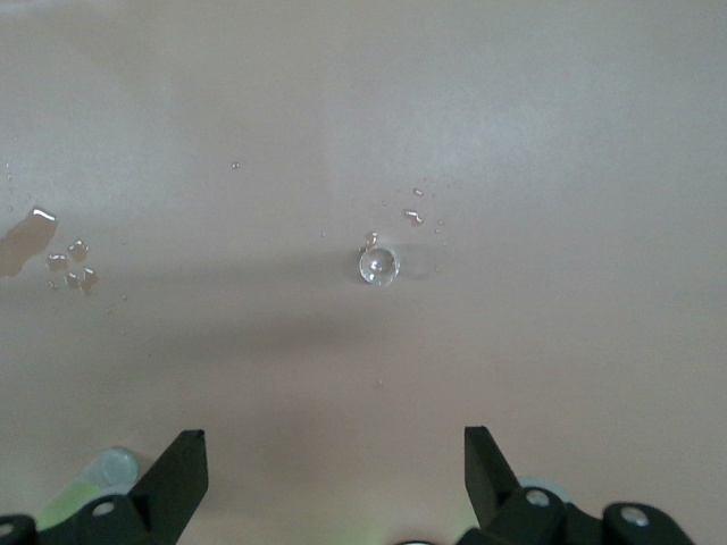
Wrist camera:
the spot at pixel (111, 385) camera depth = 687 mm
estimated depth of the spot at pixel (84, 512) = 108 mm
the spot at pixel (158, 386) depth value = 683 mm
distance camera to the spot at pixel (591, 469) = 664 mm
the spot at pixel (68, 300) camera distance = 665 mm
